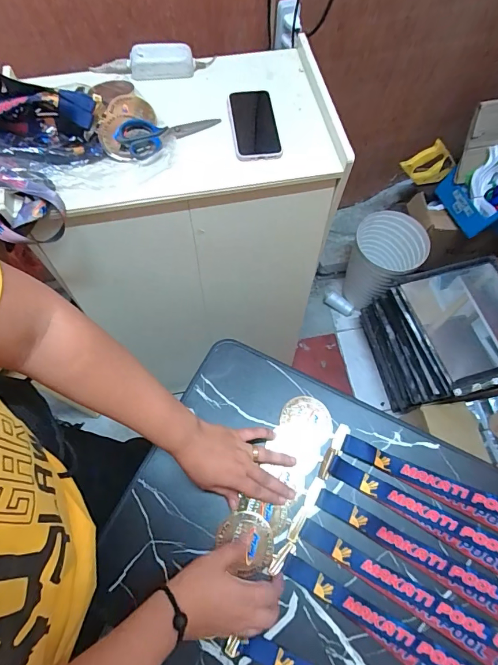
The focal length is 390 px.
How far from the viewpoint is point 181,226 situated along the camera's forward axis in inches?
27.67

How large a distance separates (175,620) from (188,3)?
1.114m

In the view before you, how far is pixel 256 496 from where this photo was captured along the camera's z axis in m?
0.516

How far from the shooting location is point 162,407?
0.444 metres

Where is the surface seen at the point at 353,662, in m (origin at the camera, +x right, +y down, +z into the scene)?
(0.125, 0.395, 0.471)

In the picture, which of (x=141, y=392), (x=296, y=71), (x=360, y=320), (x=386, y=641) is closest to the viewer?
(x=141, y=392)

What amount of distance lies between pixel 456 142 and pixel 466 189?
221 millimetres

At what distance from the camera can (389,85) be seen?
1040 mm

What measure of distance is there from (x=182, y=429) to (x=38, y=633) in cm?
21.9

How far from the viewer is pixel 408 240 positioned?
1.212m

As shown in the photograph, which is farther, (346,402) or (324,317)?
(324,317)

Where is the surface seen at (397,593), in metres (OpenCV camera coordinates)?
(0.188, 0.330, 0.499)

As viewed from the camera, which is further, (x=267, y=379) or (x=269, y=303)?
(x=269, y=303)

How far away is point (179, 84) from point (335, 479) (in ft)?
2.380

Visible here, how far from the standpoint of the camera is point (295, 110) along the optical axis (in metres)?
0.699

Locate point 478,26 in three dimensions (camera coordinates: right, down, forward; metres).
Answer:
(0.581, -0.776, 1.000)

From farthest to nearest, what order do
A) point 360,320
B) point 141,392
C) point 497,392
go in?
point 360,320 → point 497,392 → point 141,392

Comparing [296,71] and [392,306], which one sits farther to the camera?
[392,306]

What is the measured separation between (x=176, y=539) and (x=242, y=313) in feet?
2.032

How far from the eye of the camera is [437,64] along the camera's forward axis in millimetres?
1025

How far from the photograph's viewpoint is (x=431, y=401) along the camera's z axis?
1.108m

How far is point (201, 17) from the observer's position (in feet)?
2.902

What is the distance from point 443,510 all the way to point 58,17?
113.4cm
